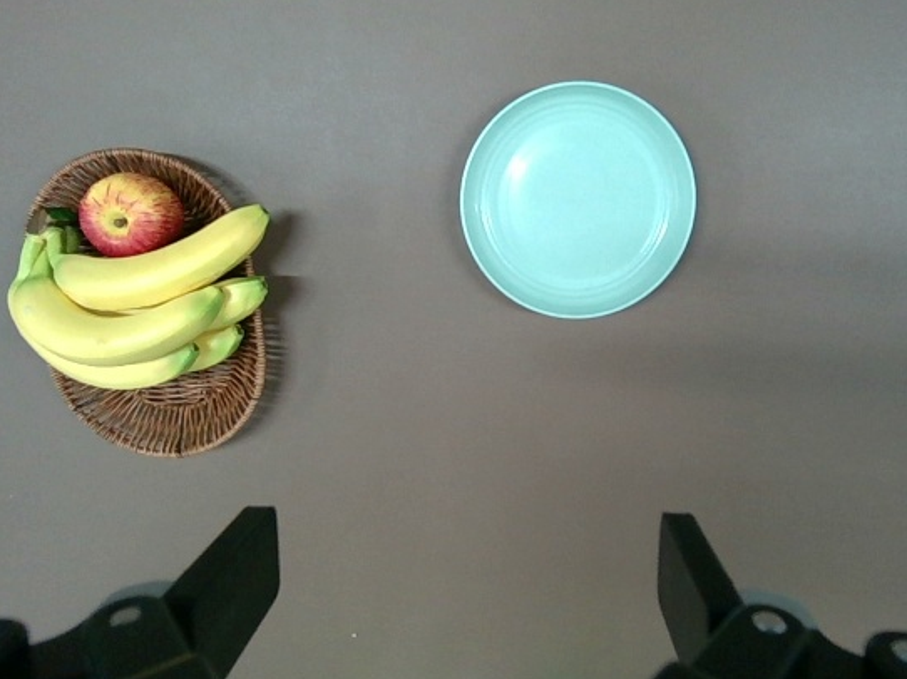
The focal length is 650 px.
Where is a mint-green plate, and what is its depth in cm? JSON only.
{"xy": [578, 184], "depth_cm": 56.3}
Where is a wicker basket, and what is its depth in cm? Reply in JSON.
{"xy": [188, 415], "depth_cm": 60.8}
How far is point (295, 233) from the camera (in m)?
0.585
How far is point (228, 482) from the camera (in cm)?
63.6
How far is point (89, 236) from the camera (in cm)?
52.1
